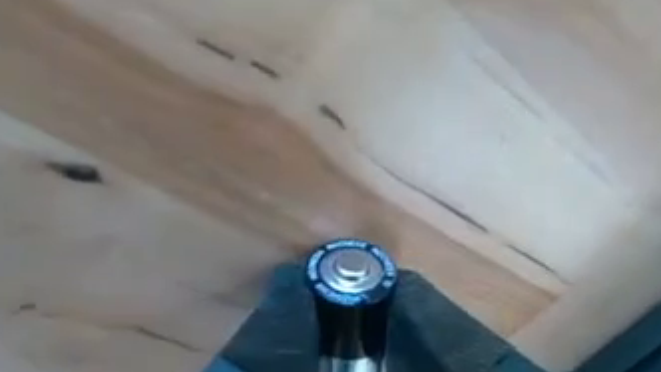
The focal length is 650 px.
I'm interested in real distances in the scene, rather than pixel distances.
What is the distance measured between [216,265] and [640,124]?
6.6 cm

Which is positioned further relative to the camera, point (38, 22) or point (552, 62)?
point (552, 62)

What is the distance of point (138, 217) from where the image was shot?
0.268 feet

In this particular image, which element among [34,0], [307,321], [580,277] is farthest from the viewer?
[580,277]

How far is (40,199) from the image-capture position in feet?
0.248

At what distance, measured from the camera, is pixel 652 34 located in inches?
3.53

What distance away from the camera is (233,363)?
7.2 centimetres

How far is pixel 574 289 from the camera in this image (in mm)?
122

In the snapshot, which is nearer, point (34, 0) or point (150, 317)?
point (34, 0)

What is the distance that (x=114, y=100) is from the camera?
0.233ft

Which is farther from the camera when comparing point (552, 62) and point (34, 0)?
point (552, 62)

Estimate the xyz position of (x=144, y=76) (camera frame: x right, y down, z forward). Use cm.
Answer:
(-2.1, -1.2, 7.0)

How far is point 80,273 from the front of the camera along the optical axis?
3.32 inches

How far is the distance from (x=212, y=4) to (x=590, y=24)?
4.9cm

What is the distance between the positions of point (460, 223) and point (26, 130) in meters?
0.064

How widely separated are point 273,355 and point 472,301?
2.06 inches

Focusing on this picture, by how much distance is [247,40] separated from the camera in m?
0.072

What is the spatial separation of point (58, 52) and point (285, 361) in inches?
1.63

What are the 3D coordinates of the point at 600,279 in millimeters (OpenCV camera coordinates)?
(50, 17, 123)

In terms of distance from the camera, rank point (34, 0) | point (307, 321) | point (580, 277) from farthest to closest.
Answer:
point (580, 277)
point (307, 321)
point (34, 0)

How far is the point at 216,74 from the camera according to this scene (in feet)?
0.239

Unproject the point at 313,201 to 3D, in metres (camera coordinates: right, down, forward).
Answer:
(-0.003, 0.002, 0.089)
